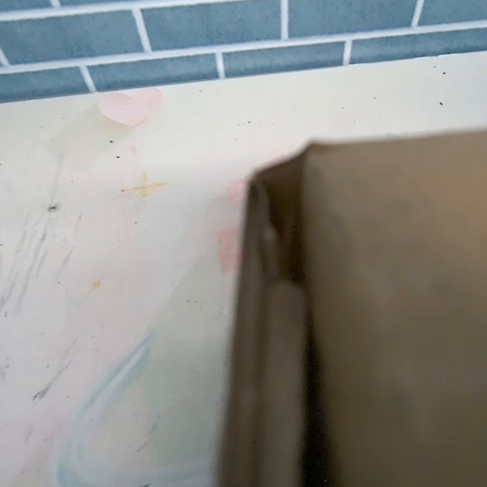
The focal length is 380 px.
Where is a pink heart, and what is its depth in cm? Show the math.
Pixel: (128, 109)
Opposite edges: (101, 112), (159, 105)
Size in pixels = sqrt((159 - 101)^2 + (112 - 105)^2) = 58 px
True size: about 4.8 cm
Distance from the camera = focal length * true size / size in pixels = 380 * 4.8 / 58 = 31.4 cm
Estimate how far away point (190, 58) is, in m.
0.365
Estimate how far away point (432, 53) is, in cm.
39.6
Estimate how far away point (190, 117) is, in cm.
31.4
